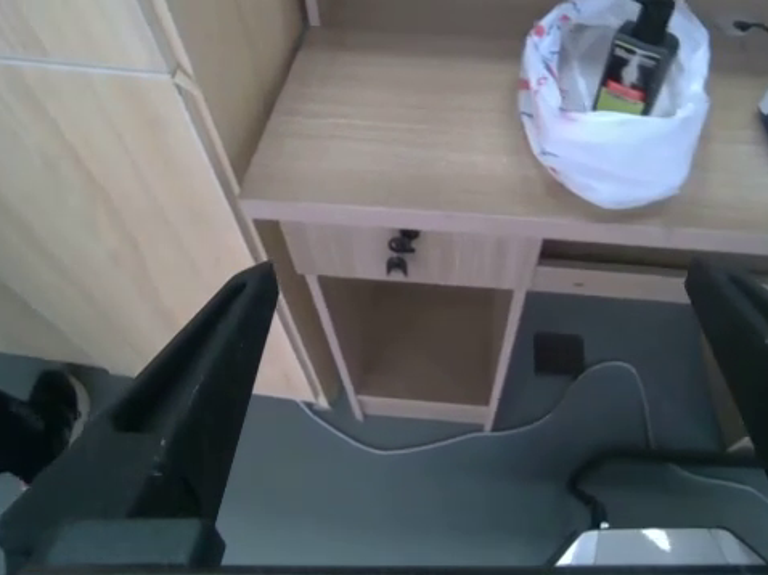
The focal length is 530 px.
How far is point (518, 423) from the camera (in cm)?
115.4
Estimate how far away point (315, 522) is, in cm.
104.1
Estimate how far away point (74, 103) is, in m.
0.52
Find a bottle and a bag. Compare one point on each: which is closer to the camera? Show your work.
Bottle: pixel (643, 53), depth ≈ 53.1 cm
Bag: pixel (617, 154), depth ≈ 47.8 cm
Comparison: 47.8 < 53.1
Closer: bag
